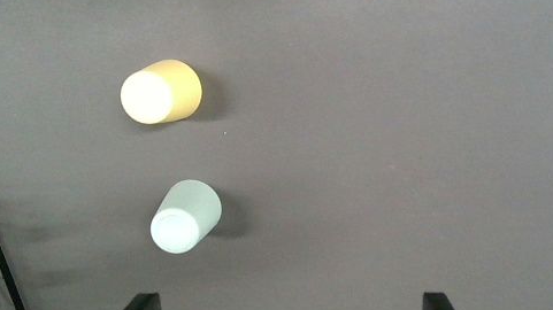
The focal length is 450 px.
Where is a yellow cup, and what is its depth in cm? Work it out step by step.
Pixel: (162, 93)
Opposite edges: (151, 64), (170, 120)
Span in pixels = √((170 - 151)² + (120 - 64)²) = 59 px
Physical span ≈ 6.7 cm
Depth = focal length · physical span / span in pixels = 450 · 6.7 / 59 = 51.1 cm
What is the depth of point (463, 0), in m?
0.54
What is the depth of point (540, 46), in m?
0.55
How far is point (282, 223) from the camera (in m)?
0.60
